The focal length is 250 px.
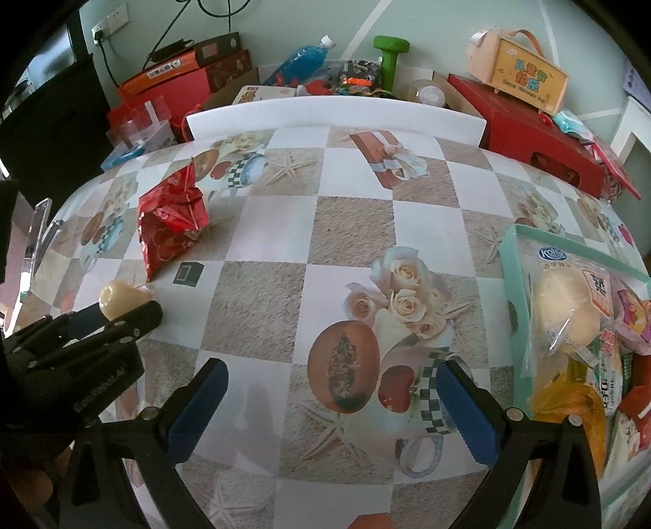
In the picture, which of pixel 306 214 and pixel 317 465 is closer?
pixel 317 465

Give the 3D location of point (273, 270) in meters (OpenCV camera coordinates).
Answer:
(-0.038, -0.011, 0.164)

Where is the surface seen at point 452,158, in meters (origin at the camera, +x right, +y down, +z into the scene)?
(0.128, -0.134, 0.214)

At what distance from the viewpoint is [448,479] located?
0.319ft

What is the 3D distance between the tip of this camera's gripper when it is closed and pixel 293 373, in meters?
0.024

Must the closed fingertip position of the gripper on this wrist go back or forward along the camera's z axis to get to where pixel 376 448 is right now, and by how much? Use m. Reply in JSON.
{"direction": "back", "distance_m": 0.019}

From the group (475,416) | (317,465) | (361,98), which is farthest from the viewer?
(361,98)

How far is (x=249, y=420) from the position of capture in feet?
0.392

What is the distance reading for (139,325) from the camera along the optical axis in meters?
0.119

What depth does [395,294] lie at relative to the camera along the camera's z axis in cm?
15.3

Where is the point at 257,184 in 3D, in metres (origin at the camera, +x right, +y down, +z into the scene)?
(-0.064, -0.091, 0.203)

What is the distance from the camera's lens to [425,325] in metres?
0.143

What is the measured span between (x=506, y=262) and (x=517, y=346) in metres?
0.064

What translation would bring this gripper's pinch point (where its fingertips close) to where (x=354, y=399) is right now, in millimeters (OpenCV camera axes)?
(12, 24, -5)

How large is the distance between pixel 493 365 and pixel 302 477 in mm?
131

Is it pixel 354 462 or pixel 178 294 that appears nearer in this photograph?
pixel 354 462

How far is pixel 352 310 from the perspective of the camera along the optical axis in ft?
0.490

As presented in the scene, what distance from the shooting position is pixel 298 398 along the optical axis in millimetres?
125

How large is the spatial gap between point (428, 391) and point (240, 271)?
14.2cm

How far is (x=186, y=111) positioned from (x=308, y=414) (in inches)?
20.18

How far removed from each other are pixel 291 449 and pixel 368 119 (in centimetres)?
32.4

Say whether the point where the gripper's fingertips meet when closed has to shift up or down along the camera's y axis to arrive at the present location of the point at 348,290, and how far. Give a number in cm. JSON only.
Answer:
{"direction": "up", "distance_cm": 3.5}

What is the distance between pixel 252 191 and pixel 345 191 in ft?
0.266

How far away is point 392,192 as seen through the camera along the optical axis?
0.193 meters

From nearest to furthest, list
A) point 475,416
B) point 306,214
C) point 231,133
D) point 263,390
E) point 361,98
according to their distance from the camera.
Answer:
1. point 475,416
2. point 263,390
3. point 306,214
4. point 361,98
5. point 231,133

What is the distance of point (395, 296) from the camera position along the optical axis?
6.01 inches
